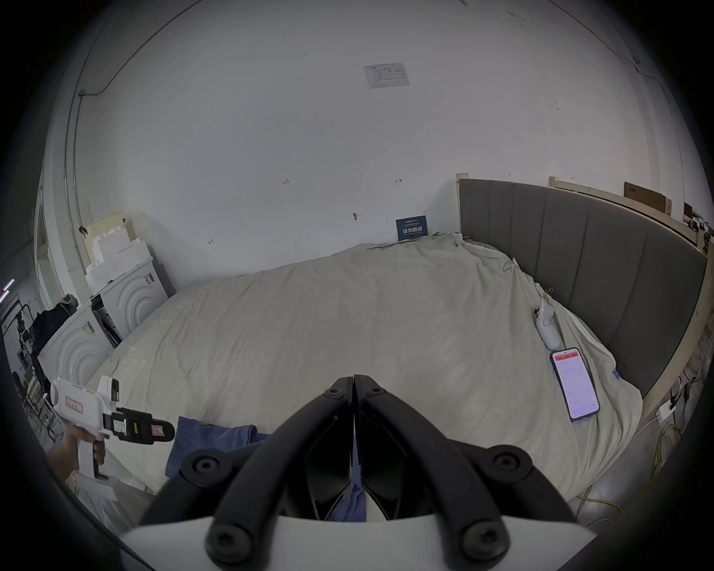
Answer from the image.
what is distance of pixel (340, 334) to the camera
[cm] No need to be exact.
Depth: 54 centimetres.
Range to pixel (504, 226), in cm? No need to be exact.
Somewhere near 62 centimetres.
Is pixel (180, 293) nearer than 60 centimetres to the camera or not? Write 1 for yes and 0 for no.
0
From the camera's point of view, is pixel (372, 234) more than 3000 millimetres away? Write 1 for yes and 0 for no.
0
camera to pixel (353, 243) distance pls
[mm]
Its depth is about 1202 millimetres.
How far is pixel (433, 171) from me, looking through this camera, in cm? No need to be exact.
About 101 centimetres.
